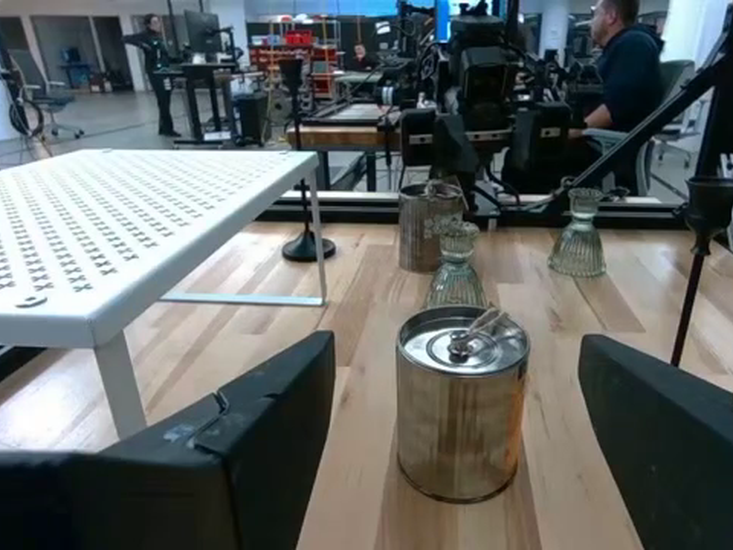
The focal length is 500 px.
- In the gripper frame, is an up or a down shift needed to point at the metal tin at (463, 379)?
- down
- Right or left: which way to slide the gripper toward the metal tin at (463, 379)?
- right
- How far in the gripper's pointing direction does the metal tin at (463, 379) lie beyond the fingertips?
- ~126 millimeters
